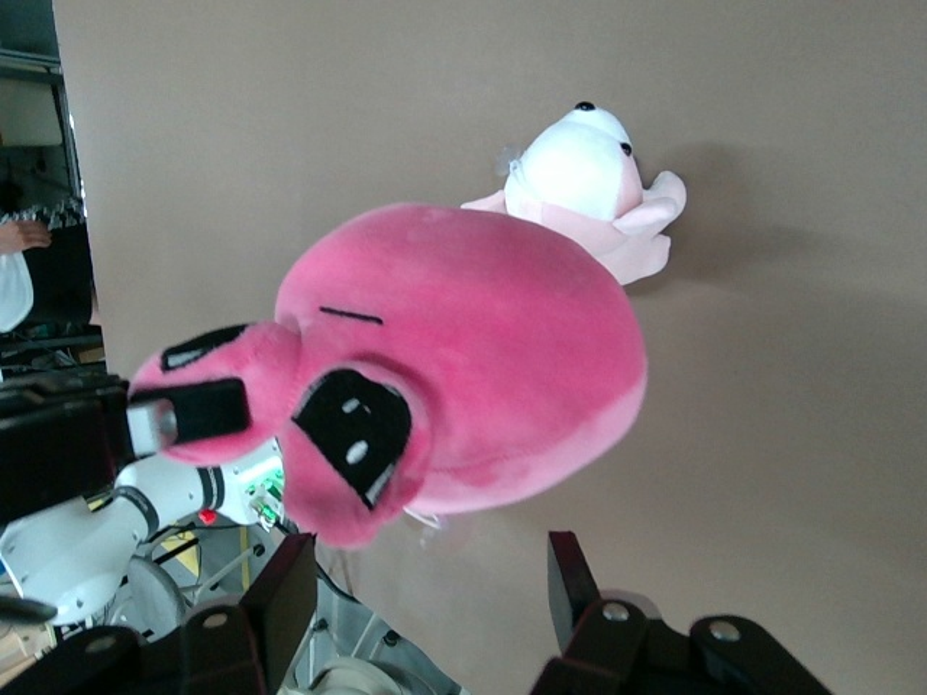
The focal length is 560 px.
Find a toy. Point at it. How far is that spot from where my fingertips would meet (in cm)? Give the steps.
Where the fingertips would meet: at (430, 553), depth ≈ 16.4 cm
Toy: at (449, 361), depth ≈ 19.6 cm
Forward = object depth − fingertip depth = 19.6 − 16.4 = 3.2 cm
Right of the fingertips ≈ 0.5 cm
Down from the fingertips ≈ -5.6 cm
Total distance = √(forward² + right² + down²) = √(3.2² + 0.5² + (-5.6)²) = 6.5 cm
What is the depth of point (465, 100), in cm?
61.6
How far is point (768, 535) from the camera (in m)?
0.53
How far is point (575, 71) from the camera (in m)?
0.54
